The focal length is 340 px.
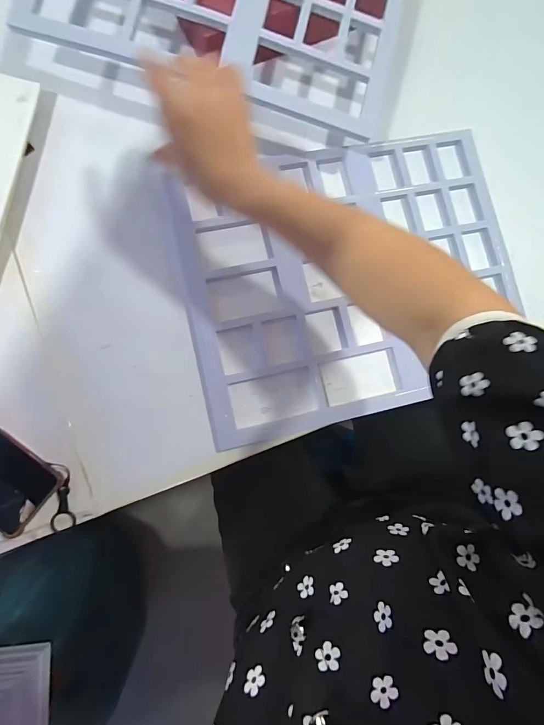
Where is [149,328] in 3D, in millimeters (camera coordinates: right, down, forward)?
(-146, -41, 411)

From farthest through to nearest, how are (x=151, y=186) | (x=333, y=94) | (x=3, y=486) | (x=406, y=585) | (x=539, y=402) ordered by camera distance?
(x=333, y=94), (x=151, y=186), (x=3, y=486), (x=406, y=585), (x=539, y=402)

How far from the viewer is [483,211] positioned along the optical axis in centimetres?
47.2

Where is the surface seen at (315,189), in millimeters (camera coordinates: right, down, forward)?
(58, -229, 457)

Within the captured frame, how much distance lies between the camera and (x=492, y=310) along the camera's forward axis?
24.3 centimetres

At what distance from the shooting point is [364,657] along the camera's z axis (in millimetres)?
213

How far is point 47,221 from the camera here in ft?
1.384

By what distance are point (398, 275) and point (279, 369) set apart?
186 mm

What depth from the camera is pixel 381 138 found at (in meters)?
0.474

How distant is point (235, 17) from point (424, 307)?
0.412 metres

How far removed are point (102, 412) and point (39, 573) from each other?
0.541 m

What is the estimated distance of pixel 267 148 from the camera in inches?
18.17

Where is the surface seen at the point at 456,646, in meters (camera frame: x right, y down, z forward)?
(0.097, 0.150, 0.182)

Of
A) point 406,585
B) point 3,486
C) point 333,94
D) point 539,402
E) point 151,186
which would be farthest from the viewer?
point 333,94

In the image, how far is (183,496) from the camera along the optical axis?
102.8cm

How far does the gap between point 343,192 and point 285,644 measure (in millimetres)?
487

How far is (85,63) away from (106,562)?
96.5 cm

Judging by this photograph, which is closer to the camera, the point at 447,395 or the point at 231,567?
the point at 447,395

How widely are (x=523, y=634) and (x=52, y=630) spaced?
863 millimetres

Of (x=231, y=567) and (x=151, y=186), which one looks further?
(x=231, y=567)

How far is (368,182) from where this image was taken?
465mm

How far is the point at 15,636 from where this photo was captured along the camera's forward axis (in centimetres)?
62.5

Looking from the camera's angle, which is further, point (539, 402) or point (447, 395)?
point (447, 395)
